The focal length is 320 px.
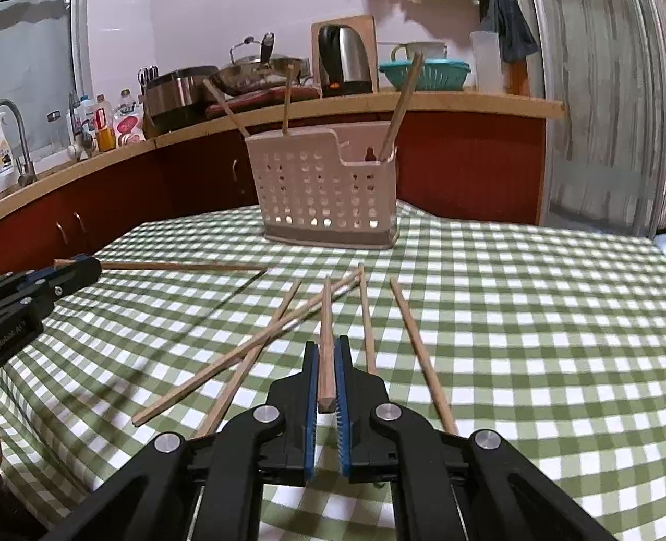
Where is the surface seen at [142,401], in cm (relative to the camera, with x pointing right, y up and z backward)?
(-14.8, -10.3, -20.3)

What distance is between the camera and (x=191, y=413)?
0.194m

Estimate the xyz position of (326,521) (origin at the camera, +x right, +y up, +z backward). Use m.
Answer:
(-0.002, -0.128, -0.126)

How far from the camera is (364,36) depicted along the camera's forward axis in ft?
3.142

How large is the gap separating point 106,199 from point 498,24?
1.361 metres

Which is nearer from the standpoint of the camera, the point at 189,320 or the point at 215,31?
the point at 189,320

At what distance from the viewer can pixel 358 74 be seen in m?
0.759

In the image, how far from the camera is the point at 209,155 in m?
0.830

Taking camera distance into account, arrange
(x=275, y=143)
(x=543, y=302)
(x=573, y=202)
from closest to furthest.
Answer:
(x=543, y=302)
(x=275, y=143)
(x=573, y=202)

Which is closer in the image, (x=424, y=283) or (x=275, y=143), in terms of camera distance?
(x=424, y=283)

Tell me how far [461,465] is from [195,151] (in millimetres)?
976

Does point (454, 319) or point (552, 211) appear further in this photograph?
point (552, 211)

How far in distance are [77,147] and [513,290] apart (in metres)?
1.481

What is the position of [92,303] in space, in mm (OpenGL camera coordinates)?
(-324, -45, -340)

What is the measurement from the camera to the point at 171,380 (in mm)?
222

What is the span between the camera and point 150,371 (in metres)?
0.231

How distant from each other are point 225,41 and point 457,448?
5.359ft

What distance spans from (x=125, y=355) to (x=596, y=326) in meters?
0.436

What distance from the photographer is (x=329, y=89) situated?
0.776m

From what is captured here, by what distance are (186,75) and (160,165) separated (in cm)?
34.1

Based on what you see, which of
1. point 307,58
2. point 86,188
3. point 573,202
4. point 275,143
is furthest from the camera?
point 573,202

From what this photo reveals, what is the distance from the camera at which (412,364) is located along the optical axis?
21.9cm

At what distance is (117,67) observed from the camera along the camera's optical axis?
1081 millimetres
